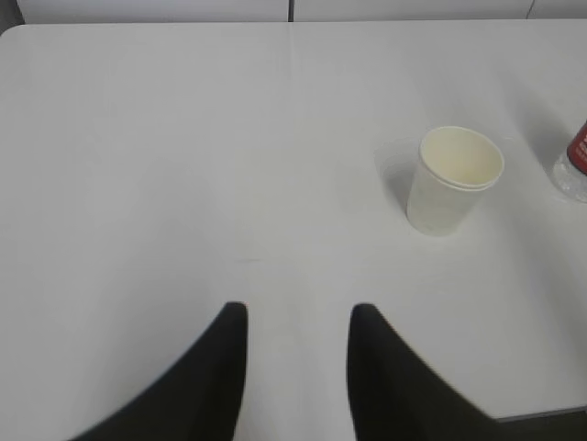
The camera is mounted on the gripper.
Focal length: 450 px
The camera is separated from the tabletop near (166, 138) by 504 millimeters.
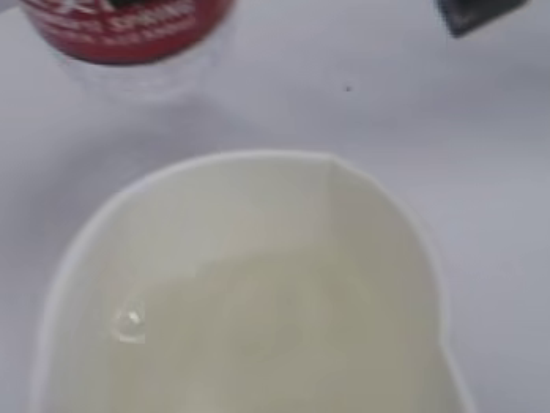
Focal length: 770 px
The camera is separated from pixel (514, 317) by 256 millimeters.
